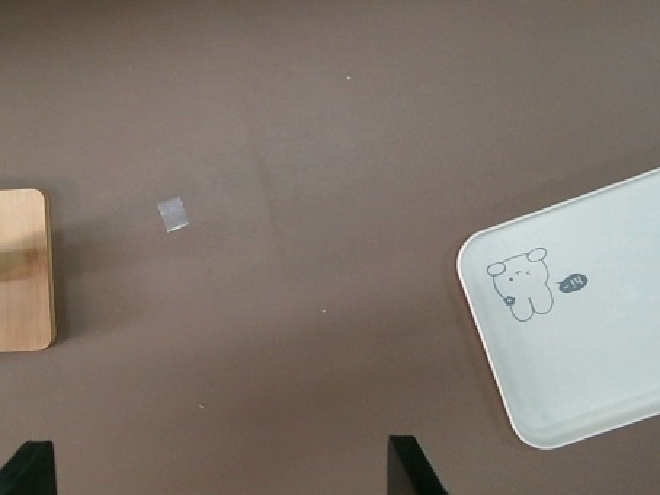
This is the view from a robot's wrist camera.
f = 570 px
Estimate how much forward motion is left before the fingertips draw level with the small pale scrap at pixel (173, 210).

Looks like 0.401 m.

In which direction and by how much should the end effector translate sideways to align with the small pale scrap at pixel (173, 210)?

0.076 m to the left, more or less.

wrist view, fingers at the small pale scrap at pixel (173, 210), up or down?

Shift up.

